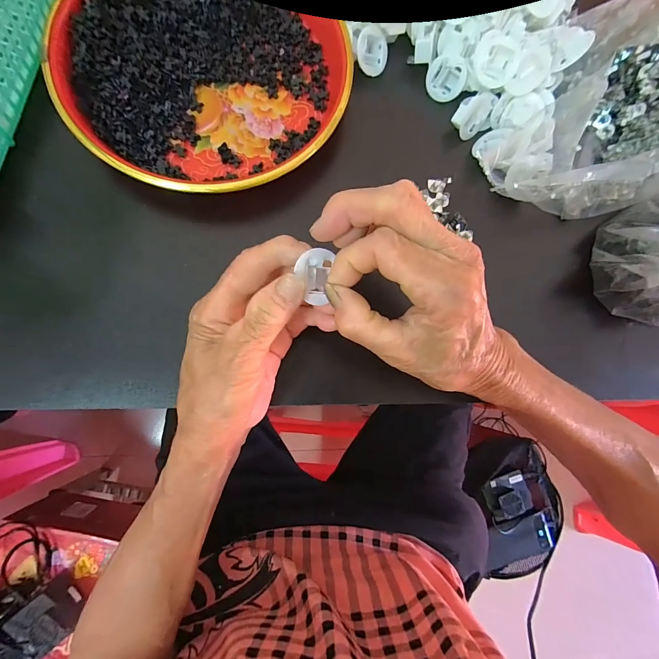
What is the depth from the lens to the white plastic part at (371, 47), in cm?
28.5
